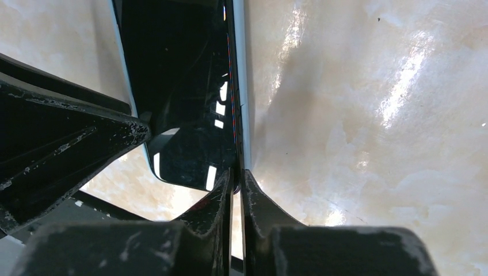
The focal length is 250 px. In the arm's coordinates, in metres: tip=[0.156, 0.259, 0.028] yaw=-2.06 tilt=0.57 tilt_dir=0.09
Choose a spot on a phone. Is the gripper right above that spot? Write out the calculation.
Phone: at (185, 86)
Going straight down, the gripper lands at: (246, 161)
Gap right in the picture: about -0.033 m
Gap up in the picture: about 0.049 m
Picture right, in the arm's axes = (cos(yaw), sin(yaw)) = (cos(-2.06), sin(-2.06)) = (-0.470, -0.883)
Picture up, in the arm's axes = (-sin(yaw), cos(yaw)) = (0.883, -0.470)
Move = gap right * picture right + gap up * picture up = -0.033 * (-0.470, -0.883) + 0.049 * (0.883, -0.470) = (0.059, 0.006) m
Target = tip + move = (0.156, 0.259) + (0.059, 0.006) = (0.215, 0.265) m
Distance to move = sqrt(0.059^2 + 0.006^2) = 0.059 m
Lined up (within 0.02 m)? 0.059 >= 0.02, so no
